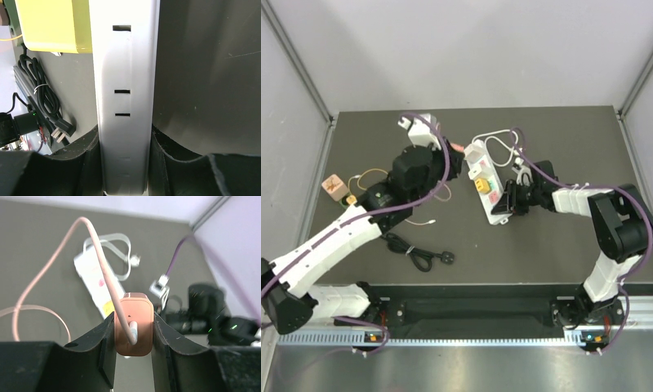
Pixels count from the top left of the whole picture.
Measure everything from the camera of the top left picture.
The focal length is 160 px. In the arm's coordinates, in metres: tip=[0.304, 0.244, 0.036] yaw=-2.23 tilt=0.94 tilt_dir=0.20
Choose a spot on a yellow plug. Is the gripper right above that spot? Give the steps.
Yellow plug: at (53, 24)
Spot straight below the gripper: (143, 114)
Gap right in the picture ≈ -0.011 m
Gap up in the picture ≈ 0.079 m
Picture right, in the arm's axes = (cos(yaw), sin(yaw)) = (cos(-2.23), sin(-2.23)) = (-0.612, -0.790)
Picture up, in the arm's axes = (-sin(yaw), cos(yaw)) = (0.790, -0.612)
Move = gap right · picture right + gap up · picture up = -0.011 · (-0.612, -0.790) + 0.079 · (0.790, -0.612) = (0.069, -0.040) m
Target = tip + move = (0.304, 0.244) + (0.069, -0.040) = (0.373, 0.204) m
Length of the move = √(0.069² + (-0.040)²) = 0.080 m
Lined up (within 0.02 m)? 0.080 ≥ 0.02, so no
